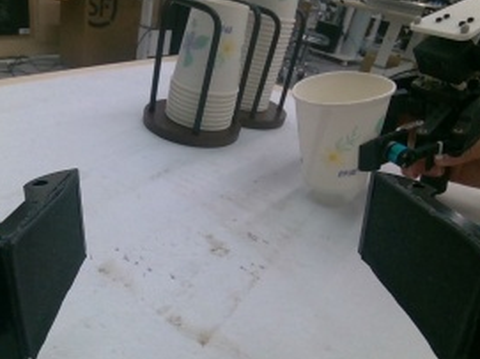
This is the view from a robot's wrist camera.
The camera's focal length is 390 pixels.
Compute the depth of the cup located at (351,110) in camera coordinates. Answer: 280 millimeters
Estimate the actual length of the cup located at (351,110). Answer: 109 millimeters
